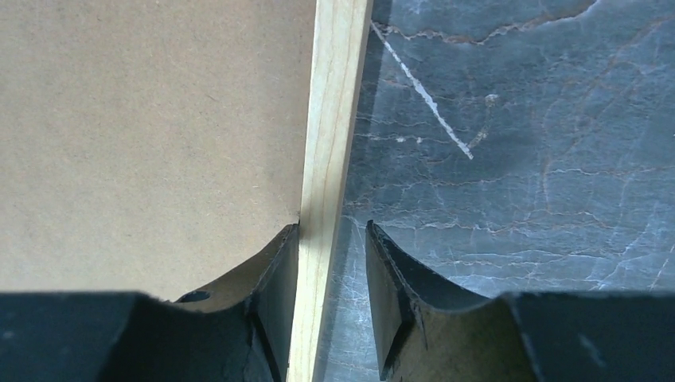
how far away is the spot at [320, 116] from the camera in this shot
In cm, please. ~12.6 cm
distance from camera to the spot at [150, 33]? In cm, please. ~12.6 cm
Camera distance of the spot at [126, 100]? In cm, please. ~14.4 cm
Estimate how far the spot at [320, 116] lies from the spot at [278, 37] in the physical scene. In cm, please. ~3.0 cm
How distant is the spot at [468, 275] from the spot at [563, 54]? In cm, please. ~9.9 cm
Of the spot at [278, 37] and the spot at [468, 275], is the latter farther from the camera? yes
